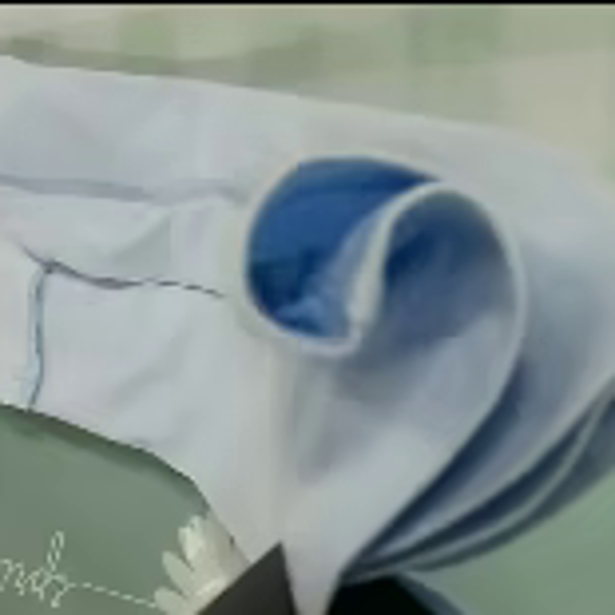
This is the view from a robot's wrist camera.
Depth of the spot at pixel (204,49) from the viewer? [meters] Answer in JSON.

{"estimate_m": 0.426}

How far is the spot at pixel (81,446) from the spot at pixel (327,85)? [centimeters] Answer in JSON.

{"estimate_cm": 23.1}

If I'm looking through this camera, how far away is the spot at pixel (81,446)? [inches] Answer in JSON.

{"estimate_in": 19.0}

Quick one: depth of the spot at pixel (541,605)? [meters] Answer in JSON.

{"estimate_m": 0.340}

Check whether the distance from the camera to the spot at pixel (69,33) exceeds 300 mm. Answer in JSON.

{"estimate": true}

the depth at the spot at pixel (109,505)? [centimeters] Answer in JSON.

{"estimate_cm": 47.2}

